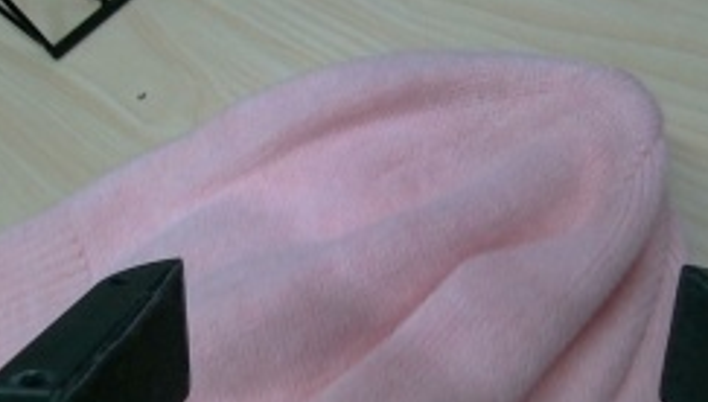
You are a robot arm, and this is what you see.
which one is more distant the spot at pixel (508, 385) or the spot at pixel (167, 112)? The spot at pixel (167, 112).
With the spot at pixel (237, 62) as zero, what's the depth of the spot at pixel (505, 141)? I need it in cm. -8.8cm.
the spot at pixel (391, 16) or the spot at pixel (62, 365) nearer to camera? The spot at pixel (62, 365).
